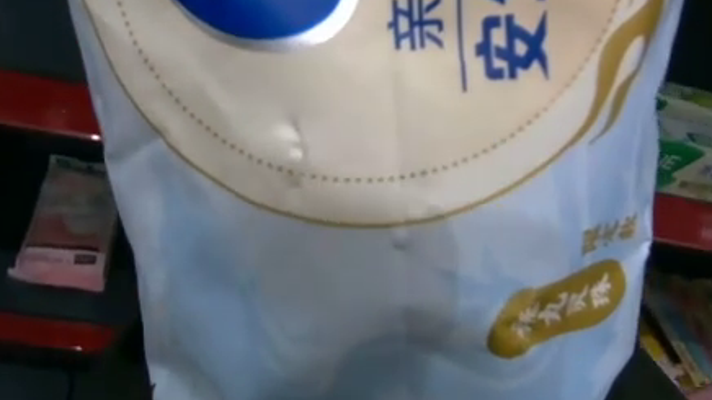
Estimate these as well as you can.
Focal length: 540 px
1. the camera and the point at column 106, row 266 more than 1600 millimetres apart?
No.
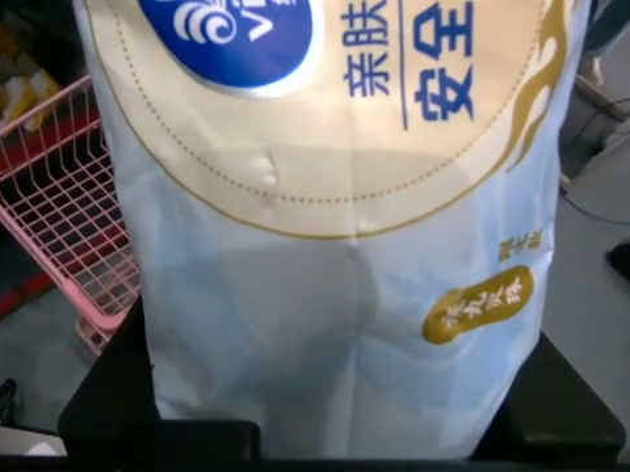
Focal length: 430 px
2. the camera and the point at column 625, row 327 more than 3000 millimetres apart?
No.
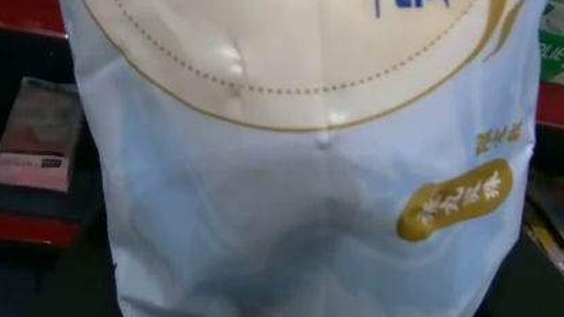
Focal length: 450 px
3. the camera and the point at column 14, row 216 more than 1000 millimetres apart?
No.
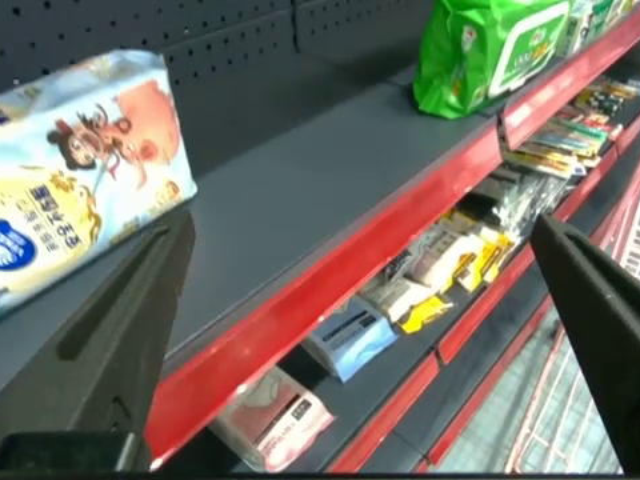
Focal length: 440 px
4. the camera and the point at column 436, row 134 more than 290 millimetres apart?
Yes.
